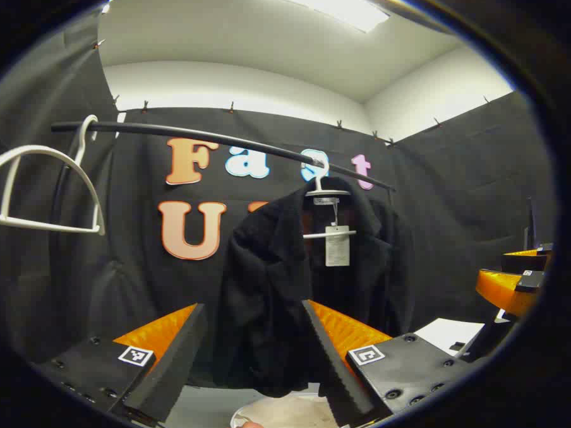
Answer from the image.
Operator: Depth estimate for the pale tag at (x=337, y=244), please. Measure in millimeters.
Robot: Estimated at 386 millimeters.
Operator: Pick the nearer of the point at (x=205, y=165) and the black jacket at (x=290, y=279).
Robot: Should be the black jacket at (x=290, y=279).
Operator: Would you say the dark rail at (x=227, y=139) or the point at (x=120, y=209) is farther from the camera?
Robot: The point at (x=120, y=209) is deeper.
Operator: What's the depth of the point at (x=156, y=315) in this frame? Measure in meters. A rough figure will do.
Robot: Maybe 0.75 meters.
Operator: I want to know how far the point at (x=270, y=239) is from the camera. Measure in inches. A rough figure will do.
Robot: About 16 inches.
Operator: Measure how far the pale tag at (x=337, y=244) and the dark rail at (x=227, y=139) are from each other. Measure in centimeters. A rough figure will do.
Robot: Roughly 30 centimeters in a straight line.
